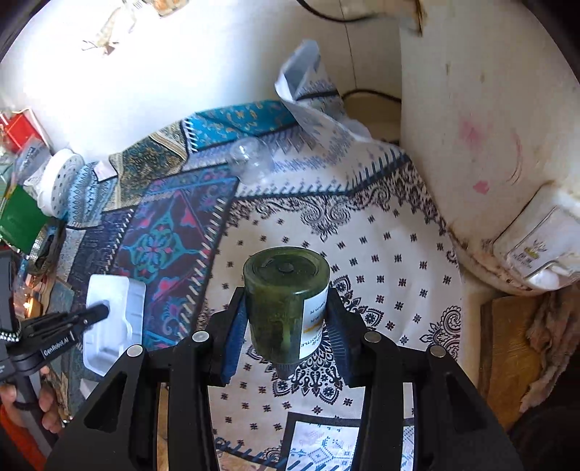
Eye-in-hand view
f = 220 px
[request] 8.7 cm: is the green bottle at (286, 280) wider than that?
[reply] No
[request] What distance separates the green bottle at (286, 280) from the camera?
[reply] 9.9 cm
